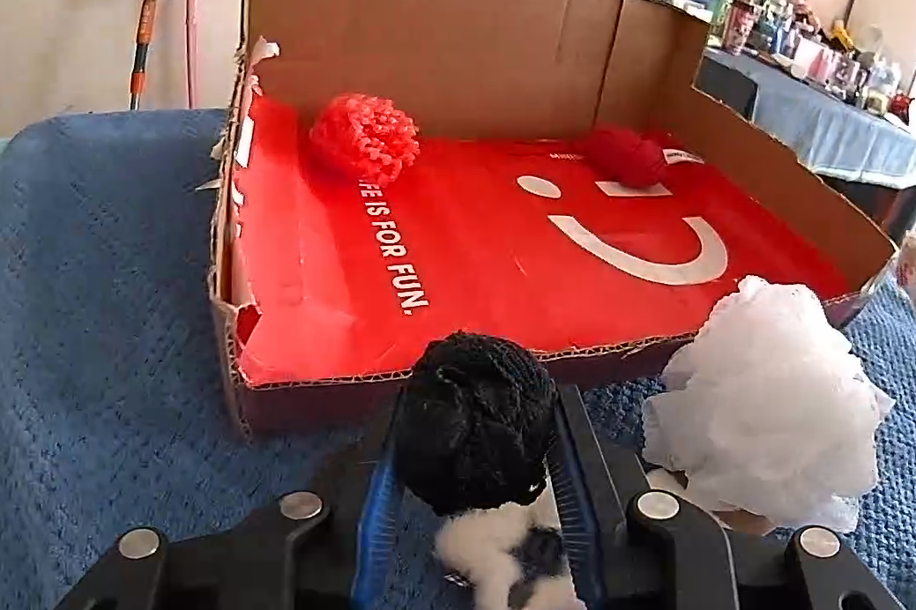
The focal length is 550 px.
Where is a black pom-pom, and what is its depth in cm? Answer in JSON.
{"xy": [472, 430], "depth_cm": 10.1}
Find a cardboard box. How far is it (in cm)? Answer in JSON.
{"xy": [481, 52], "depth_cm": 38.3}
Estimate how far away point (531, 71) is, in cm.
40.6
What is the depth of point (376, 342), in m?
0.223
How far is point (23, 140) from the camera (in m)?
0.306
